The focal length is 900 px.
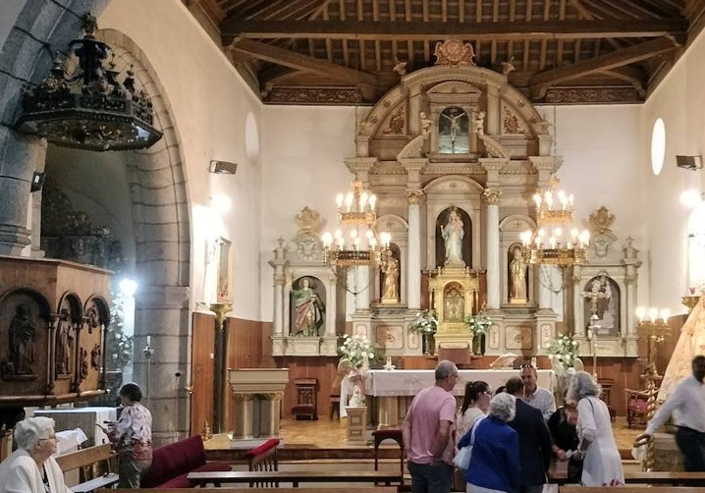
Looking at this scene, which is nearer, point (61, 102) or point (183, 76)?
point (61, 102)

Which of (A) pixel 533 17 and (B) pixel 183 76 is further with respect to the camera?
(A) pixel 533 17

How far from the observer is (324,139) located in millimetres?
18069

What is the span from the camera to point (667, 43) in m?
15.1

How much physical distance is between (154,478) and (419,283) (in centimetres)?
1046

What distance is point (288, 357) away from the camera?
17.4 meters

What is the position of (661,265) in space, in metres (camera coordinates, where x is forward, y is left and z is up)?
(15.67, -5.50, -0.34)

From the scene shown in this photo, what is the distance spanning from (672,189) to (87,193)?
918cm

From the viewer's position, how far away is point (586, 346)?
16.8 metres

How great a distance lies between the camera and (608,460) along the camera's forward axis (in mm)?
6597

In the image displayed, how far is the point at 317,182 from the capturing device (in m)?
18.0

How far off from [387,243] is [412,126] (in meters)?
2.50

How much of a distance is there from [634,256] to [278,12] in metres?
7.93

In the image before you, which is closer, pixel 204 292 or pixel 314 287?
pixel 204 292

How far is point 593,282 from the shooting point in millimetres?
17086

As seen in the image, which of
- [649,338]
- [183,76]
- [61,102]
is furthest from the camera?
[649,338]

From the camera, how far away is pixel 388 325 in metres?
17.3

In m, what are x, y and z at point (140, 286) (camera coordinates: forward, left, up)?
(12.18, 2.74, -0.52)

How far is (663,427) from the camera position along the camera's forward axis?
933 centimetres

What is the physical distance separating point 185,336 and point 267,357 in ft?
17.7

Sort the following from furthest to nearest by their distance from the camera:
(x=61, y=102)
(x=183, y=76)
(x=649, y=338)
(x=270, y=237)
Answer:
(x=270, y=237) → (x=649, y=338) → (x=183, y=76) → (x=61, y=102)

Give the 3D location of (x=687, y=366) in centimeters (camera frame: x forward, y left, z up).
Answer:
(959, -367, -132)

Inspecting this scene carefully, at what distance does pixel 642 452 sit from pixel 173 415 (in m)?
5.82
